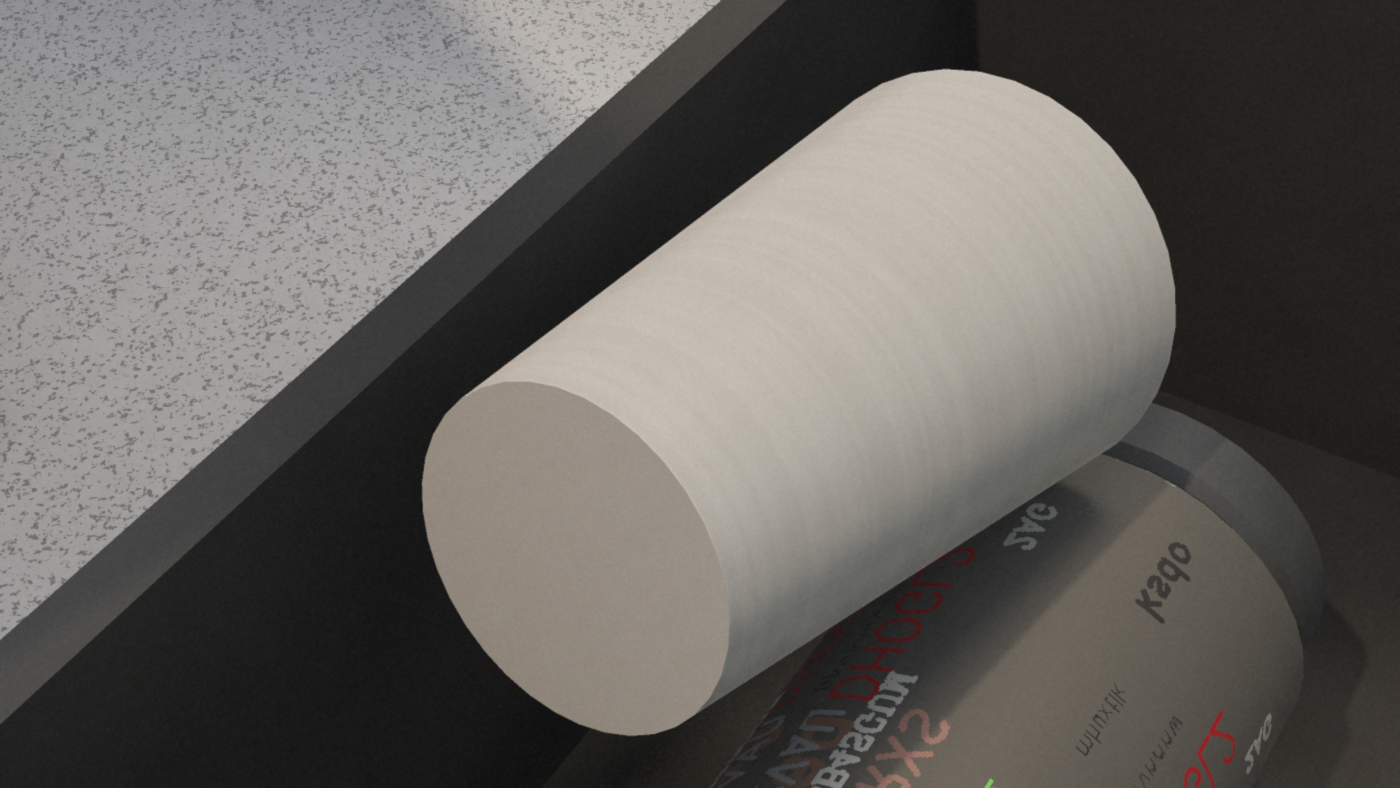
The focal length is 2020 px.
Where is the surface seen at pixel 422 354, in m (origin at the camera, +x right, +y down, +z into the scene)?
(-0.038, -0.005, 0.281)

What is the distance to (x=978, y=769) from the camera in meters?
0.281

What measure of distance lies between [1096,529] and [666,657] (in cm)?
9.8

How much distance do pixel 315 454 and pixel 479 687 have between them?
0.251ft

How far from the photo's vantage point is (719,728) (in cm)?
37.4

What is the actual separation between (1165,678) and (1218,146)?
0.131m

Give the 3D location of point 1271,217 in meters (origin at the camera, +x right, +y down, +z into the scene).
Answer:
(0.111, -0.034, 0.393)

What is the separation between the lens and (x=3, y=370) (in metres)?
0.457

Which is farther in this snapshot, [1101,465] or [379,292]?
[379,292]

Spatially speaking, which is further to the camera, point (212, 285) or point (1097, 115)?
point (212, 285)

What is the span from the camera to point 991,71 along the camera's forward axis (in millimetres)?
409

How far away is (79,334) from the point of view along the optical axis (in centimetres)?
46.6

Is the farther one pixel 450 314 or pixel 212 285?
pixel 212 285

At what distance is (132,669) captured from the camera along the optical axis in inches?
9.81

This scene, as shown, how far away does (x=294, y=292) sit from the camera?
1.556ft

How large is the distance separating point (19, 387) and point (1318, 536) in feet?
0.924

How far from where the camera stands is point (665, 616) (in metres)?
0.237
